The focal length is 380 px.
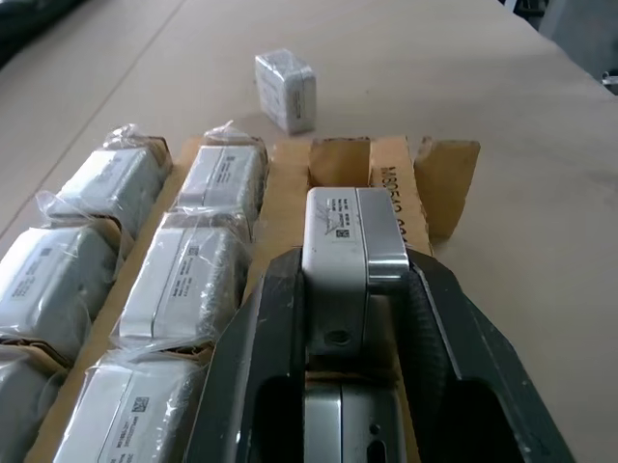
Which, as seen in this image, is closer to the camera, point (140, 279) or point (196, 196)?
point (140, 279)

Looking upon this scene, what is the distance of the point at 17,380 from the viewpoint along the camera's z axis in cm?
8.5

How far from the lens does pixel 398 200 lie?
0.138 m

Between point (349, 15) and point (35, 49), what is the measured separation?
30.5 cm

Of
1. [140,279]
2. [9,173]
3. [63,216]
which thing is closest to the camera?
[140,279]

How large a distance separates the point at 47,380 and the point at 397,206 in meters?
0.115

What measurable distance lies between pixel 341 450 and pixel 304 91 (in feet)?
0.645

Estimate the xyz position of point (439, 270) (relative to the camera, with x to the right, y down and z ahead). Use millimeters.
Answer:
(27, 7, 79)

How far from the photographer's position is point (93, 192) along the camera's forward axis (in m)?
0.128

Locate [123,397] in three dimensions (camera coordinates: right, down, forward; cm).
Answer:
(-3.9, 3.3, 7.8)

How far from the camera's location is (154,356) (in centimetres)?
8.5

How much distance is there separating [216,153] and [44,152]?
0.158 m

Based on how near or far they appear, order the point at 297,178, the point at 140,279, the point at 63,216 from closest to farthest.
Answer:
the point at 140,279 → the point at 63,216 → the point at 297,178

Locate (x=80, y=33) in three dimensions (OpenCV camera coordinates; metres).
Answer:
(-0.232, -0.207, 0.372)

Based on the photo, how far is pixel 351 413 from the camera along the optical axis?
0.256ft

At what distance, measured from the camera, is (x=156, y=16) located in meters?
0.401

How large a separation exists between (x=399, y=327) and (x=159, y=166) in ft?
0.393

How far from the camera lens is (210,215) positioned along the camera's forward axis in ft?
0.381

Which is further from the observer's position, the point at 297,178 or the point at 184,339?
the point at 297,178

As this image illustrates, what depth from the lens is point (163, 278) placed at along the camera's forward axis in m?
0.100

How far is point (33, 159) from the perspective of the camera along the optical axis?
0.224 m

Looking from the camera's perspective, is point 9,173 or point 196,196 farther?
point 9,173

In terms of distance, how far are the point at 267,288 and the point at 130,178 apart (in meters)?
0.089
